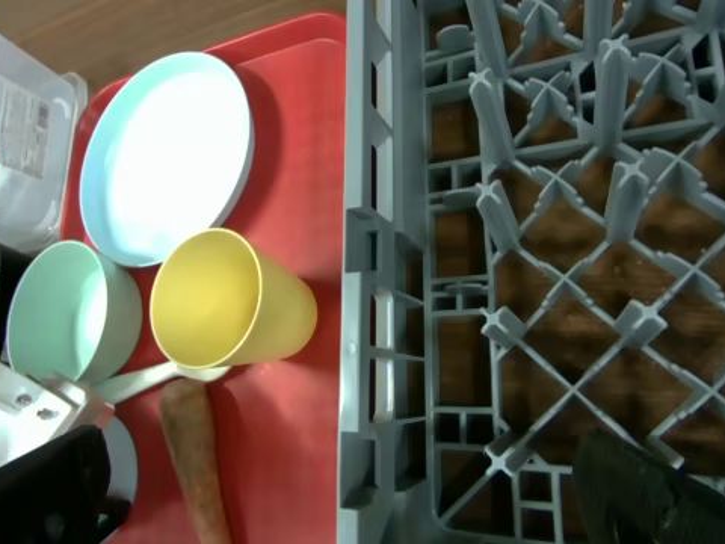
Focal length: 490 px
the white spoon seen at [142, 383] distance from viewpoint ... 360 mm
camera range to the surface at [663, 200] ... 256 mm
range to the surface at [252, 514] ... 310 mm
the surface at [222, 133] vs the surface at [585, 508] farther ... The surface at [222, 133]
the surface at [536, 464] depth (from camera) ... 244 mm
shallower of the surface at [603, 177] and the surface at [191, 153] ... The surface at [603, 177]
the white spoon seen at [142, 383]–the surface at [663, 200] distance ... 356 mm
